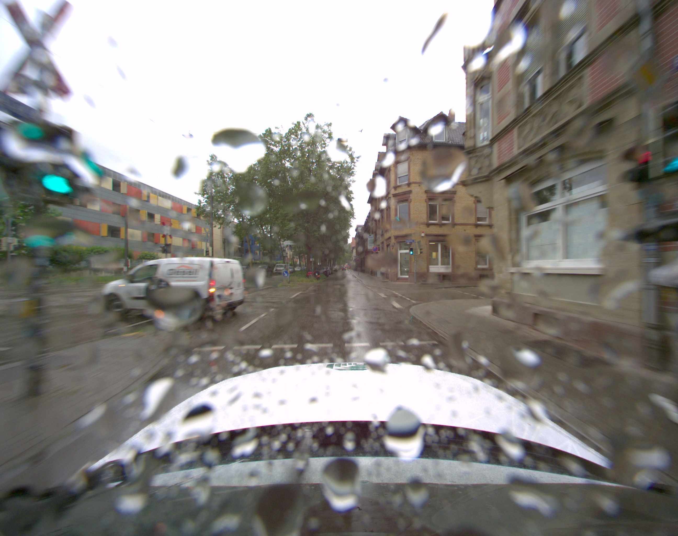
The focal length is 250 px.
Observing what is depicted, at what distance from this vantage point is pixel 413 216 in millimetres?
20848

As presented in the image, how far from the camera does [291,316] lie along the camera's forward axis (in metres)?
24.2

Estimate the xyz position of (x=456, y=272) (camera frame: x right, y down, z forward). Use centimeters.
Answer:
(932, 45, 2108)

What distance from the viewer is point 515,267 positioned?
6107mm

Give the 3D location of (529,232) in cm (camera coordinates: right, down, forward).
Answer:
(450, -81, 615)

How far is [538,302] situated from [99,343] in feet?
29.1

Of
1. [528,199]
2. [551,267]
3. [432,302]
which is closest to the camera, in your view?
[551,267]

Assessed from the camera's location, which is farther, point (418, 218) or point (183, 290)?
point (418, 218)

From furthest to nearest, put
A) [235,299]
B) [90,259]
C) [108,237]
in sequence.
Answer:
[108,237]
[90,259]
[235,299]

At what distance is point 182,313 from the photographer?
274 inches

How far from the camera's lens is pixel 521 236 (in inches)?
243

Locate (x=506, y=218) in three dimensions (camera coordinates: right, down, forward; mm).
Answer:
(4075, -1188, 6361)

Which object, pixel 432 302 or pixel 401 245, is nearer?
pixel 432 302

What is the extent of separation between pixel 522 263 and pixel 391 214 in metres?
17.2

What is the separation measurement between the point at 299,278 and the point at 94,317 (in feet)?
66.2

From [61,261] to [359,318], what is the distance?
1101 inches

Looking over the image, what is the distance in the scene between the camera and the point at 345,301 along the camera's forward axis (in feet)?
33.9

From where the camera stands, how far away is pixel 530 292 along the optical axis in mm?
5589

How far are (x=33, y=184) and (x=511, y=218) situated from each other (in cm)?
840

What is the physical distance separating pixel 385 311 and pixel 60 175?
24.9ft

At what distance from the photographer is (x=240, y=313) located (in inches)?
306

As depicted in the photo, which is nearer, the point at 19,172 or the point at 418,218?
the point at 19,172

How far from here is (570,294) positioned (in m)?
4.59
